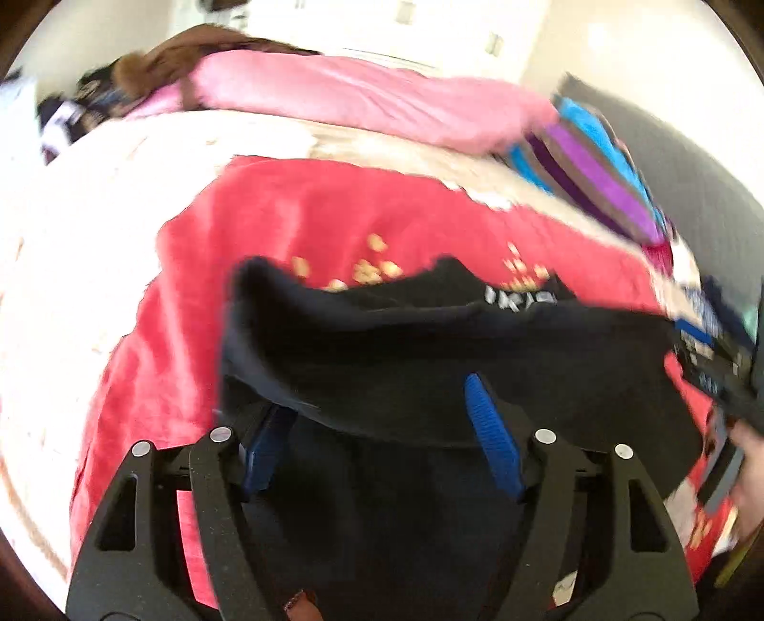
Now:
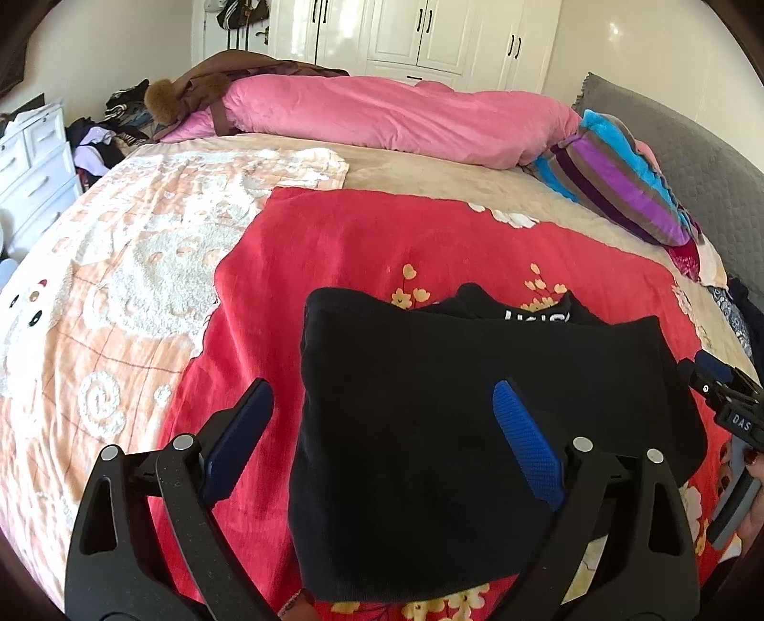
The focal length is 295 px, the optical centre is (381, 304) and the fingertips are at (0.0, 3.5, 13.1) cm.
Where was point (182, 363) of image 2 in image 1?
[112, 342]
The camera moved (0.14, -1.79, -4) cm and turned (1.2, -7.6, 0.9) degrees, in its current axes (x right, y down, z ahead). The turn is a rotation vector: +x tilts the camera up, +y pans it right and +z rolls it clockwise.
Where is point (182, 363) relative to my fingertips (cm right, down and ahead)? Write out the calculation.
Match in image 1: (112, 342)
Lens distortion: too large to triangulate
Estimated depth ≈ 20.3 cm
Right of the camera ≈ -16.7 cm
Down from the camera ≈ 5.0 cm
From the fingertips = (right, down, depth) − fingertips = (-16.7, 5.0, 20.3) − (0.0, 3.5, 13.1) = (-16.7, 1.5, 7.2) cm
Would closing now pinch that exact spot? no
